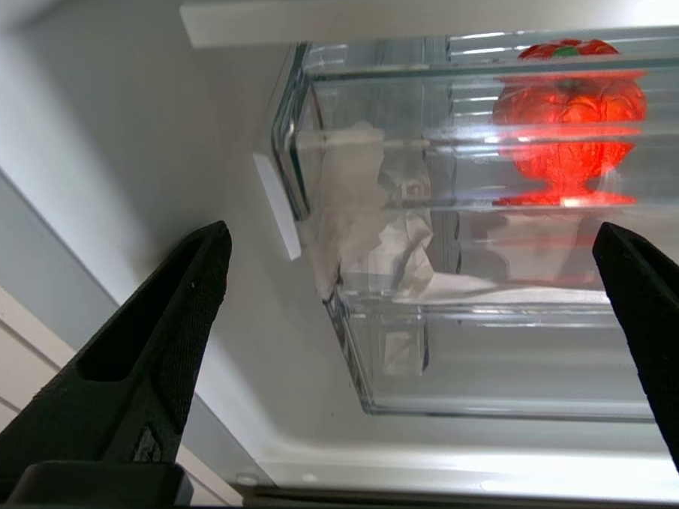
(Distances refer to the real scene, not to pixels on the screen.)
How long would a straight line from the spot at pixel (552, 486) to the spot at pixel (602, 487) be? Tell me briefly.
Around 2.3cm, point to point.
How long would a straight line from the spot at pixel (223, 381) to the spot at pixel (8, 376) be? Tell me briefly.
Around 10.7cm, point to point.
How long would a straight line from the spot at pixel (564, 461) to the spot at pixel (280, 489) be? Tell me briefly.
Around 13.8cm, point to point.
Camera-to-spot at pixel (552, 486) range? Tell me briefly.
It's 22.0cm away.
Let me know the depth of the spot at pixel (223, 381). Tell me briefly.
Looks like 20.4cm.
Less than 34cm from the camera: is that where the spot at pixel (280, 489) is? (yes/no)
yes
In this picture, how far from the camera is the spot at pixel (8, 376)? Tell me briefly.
23.2cm from the camera.
